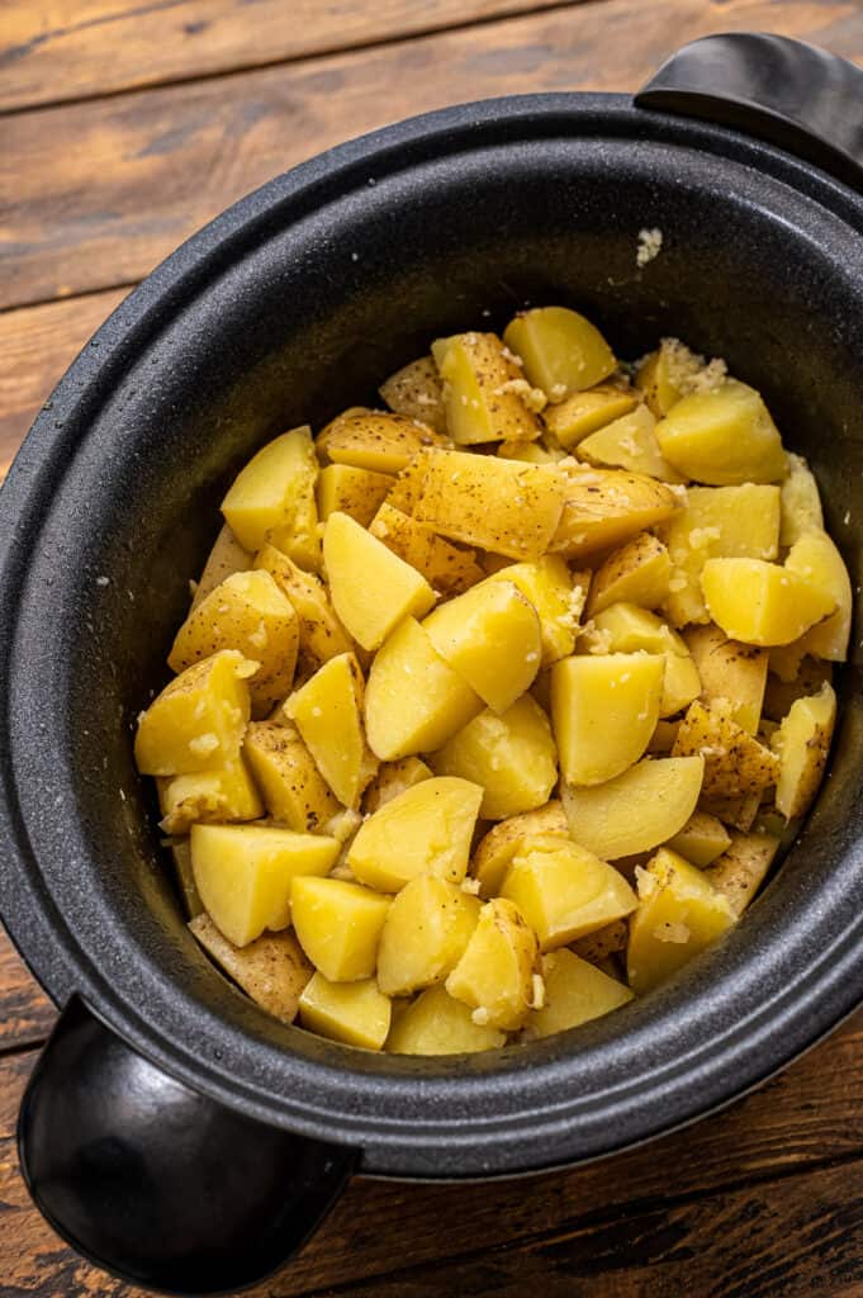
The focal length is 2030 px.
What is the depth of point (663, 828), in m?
0.568
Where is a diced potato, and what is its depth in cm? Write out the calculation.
Pixel: (492, 502)
Edge pixels: (422, 486), (559, 519)
Size in pixels = sqrt((559 - 422)**2 + (519 - 486)**2) = 141 px
Real size ~ 4.1 cm
Depth = focal length * real size / size in pixels = 2030 * 4.1 / 141 = 59.0 cm
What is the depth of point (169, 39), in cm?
75.3
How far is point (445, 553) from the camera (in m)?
0.598
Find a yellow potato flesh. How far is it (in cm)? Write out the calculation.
Pixel: (254, 873)
Edge pixels: (199, 893), (337, 844)
Size in pixels = sqrt((337 - 199)**2 + (893 - 844)**2) = 146 px
Real size ~ 4.1 cm
Depth = focal length * real size / size in pixels = 2030 * 4.1 / 146 = 57.0 cm
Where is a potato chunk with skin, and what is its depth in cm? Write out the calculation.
Pixel: (335, 726)
Edge pixels: (325, 663), (351, 806)
Size in pixels = sqrt((351 - 325)**2 + (806 - 663)**2) = 145 px
Real size ~ 4.2 cm
Depth = focal length * real size / size in pixels = 2030 * 4.2 / 145 = 58.8 cm
